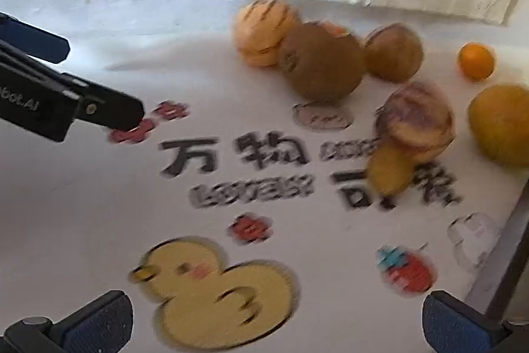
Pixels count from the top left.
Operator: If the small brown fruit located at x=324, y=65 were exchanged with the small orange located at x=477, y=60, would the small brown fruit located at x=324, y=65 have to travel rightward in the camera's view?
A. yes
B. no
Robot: A
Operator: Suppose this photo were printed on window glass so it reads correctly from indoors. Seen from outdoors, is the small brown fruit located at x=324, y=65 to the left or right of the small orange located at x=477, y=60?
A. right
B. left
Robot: A
